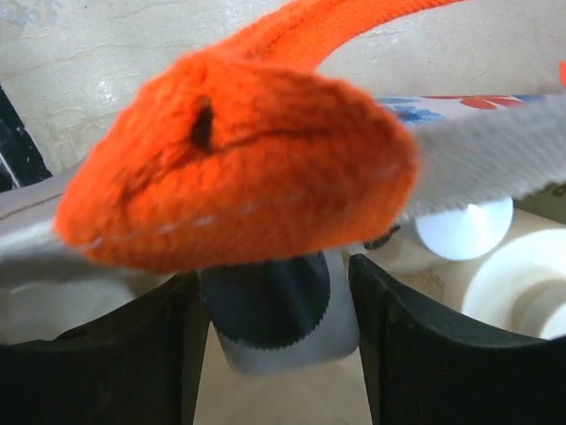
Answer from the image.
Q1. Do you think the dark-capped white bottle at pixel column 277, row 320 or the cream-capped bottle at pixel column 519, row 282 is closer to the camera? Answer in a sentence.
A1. Between the dark-capped white bottle at pixel column 277, row 320 and the cream-capped bottle at pixel column 519, row 282, the one more in the foreground is the dark-capped white bottle.

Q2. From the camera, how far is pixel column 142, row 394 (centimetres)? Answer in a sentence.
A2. In this image, the depth of pixel column 142, row 394 is roughly 7.3 cm.

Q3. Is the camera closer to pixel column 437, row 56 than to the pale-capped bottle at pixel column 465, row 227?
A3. Nope.

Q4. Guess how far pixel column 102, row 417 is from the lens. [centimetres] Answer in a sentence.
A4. Along the camera's viewing axis, pixel column 102, row 417 is 6.2 cm out.

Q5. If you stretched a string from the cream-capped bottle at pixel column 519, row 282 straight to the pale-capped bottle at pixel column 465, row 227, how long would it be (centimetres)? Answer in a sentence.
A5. The 3D distance between the cream-capped bottle at pixel column 519, row 282 and the pale-capped bottle at pixel column 465, row 227 comes to 5.5 cm.

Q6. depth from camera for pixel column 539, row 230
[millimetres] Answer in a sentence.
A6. The camera sees pixel column 539, row 230 at a depth of 142 mm.

